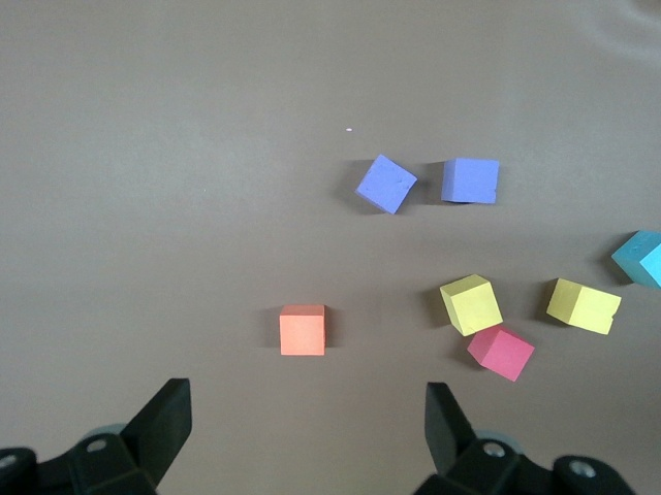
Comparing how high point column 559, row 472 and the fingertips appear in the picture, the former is lower.
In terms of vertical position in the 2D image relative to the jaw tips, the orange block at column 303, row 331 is further up.
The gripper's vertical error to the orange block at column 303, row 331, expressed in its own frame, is 3.4 inches down.
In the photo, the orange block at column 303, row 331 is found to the left of the gripper.
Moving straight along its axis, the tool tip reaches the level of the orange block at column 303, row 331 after 15.8 inches.
